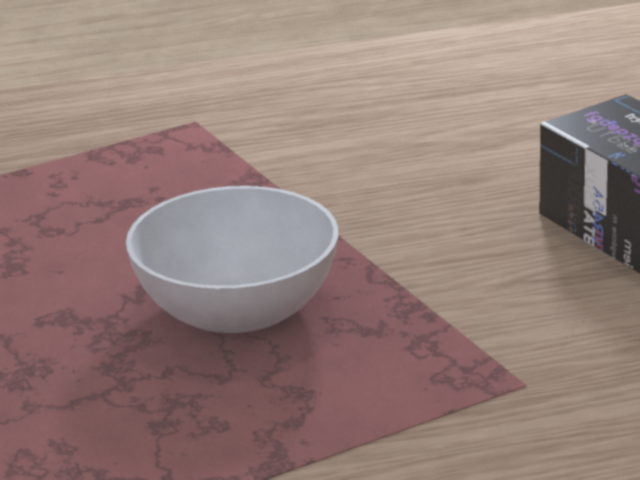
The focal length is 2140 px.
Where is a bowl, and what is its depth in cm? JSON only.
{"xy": [233, 254], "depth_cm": 136.9}
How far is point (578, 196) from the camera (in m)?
1.387
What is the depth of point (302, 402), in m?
1.240
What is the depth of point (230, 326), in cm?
128.3
